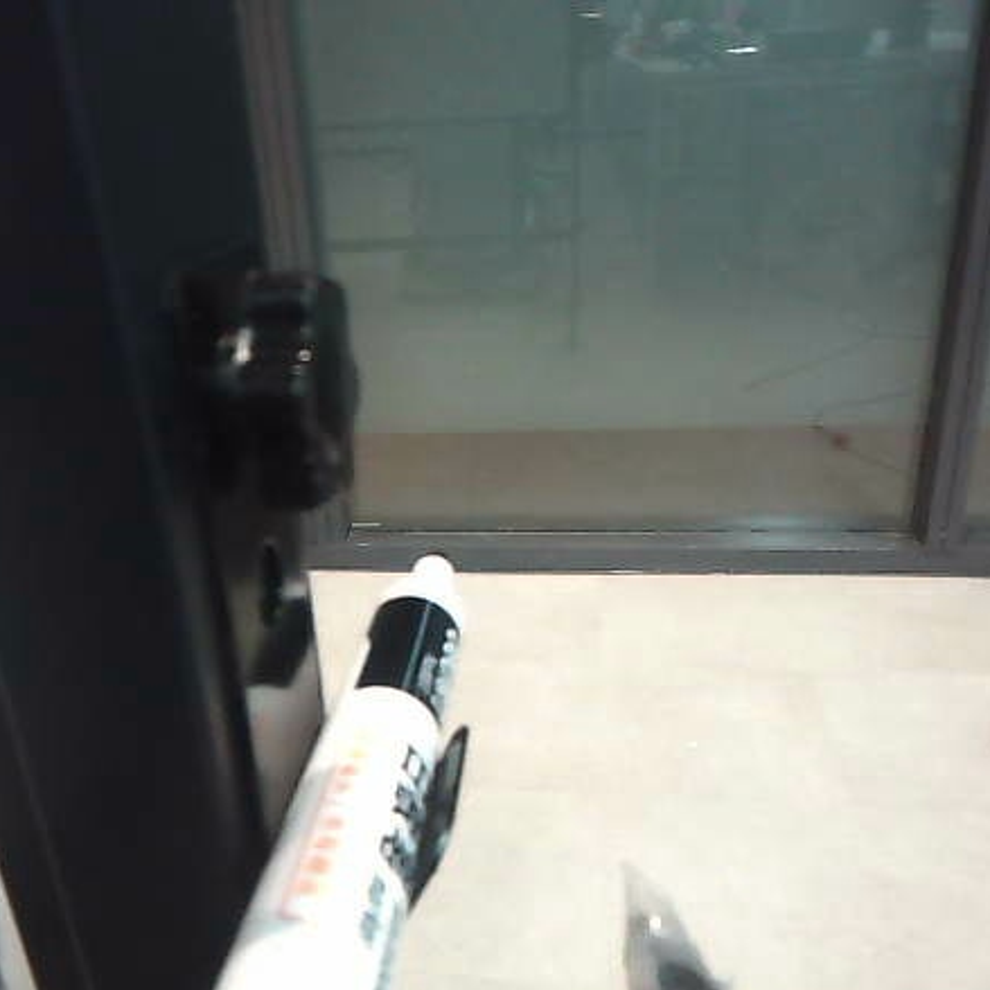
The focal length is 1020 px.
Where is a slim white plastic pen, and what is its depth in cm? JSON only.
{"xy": [348, 880], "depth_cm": 9.6}
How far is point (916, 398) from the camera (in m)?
1.672
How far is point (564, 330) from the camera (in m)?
1.689
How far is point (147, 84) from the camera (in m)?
0.077
